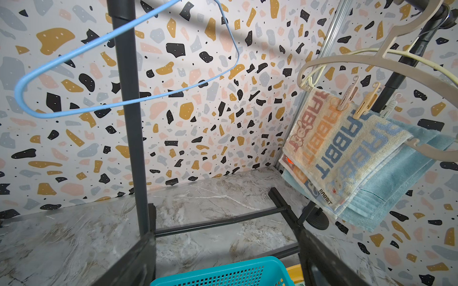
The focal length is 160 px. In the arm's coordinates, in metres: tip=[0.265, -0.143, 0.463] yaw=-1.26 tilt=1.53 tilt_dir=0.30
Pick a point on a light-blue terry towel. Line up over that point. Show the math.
Light-blue terry towel: pixel (399, 173)
Where the gripper would land: below the picture
Error right in the picture ≈ 0.389 m
Error up in the picture ≈ 0.216 m
Picture right, in the arm's axes = (cos(yaw), sin(yaw)) = (cos(-1.26), sin(-1.26)) = (0.306, -0.952)
Picture up, in the arm's axes = (-sin(yaw), cos(yaw)) = (0.952, 0.306)
Move = error right · picture right + error up · picture up = 0.389 · (0.306, -0.952) + 0.216 · (0.952, 0.306) = (0.325, -0.304) m
Goal = tip + move = (0.265, -0.143) + (0.325, -0.304) = (0.590, -0.447) m
Length of the move = √(0.325² + (-0.304)²) = 0.445 m
Already lined up (within 0.02 m)? 0.445 ≥ 0.02, so no
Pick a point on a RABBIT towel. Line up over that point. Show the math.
RABBIT towel: pixel (339, 146)
Where the gripper would land: below the picture
Error right in the picture ≈ 0.305 m
Error up in the picture ≈ 0.300 m
Picture right, in the arm's axes = (cos(yaw), sin(yaw)) = (cos(-1.26), sin(-1.26)) = (0.306, -0.952)
Picture up, in the arm's axes = (-sin(yaw), cos(yaw)) = (0.952, 0.306)
Move = error right · picture right + error up · picture up = 0.305 · (0.306, -0.952) + 0.300 · (0.952, 0.306) = (0.379, -0.199) m
Goal = tip + move = (0.265, -0.143) + (0.379, -0.199) = (0.644, -0.342) m
Length of the move = √(0.379² + (-0.199)²) = 0.428 m
Already lined up (within 0.02 m)? 0.428 ≥ 0.02, so no
